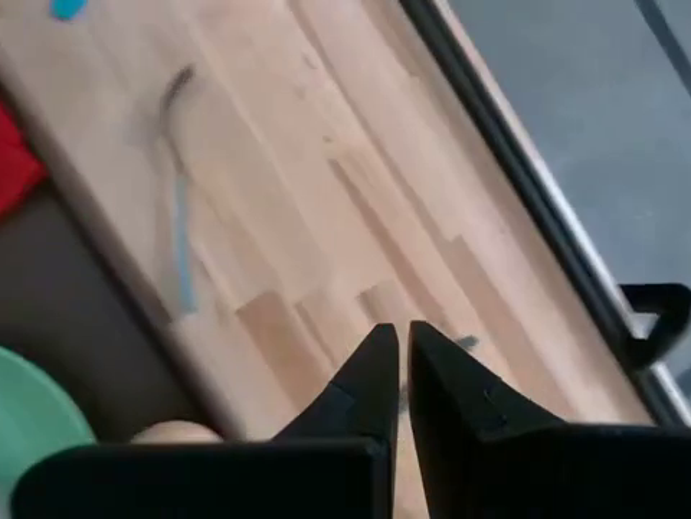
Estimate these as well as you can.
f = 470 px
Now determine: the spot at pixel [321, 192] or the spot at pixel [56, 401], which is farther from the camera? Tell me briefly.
The spot at pixel [321, 192], it's more distant.

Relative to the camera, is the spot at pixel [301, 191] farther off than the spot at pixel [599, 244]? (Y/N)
N

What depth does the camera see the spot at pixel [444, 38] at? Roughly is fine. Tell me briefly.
Its depth is about 429 millimeters.

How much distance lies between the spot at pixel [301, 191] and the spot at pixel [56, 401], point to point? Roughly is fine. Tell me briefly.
My estimate is 240 millimeters.

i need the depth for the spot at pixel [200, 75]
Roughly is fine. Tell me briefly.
It's about 398 millimeters away.

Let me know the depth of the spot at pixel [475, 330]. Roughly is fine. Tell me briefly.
Around 422 millimeters.

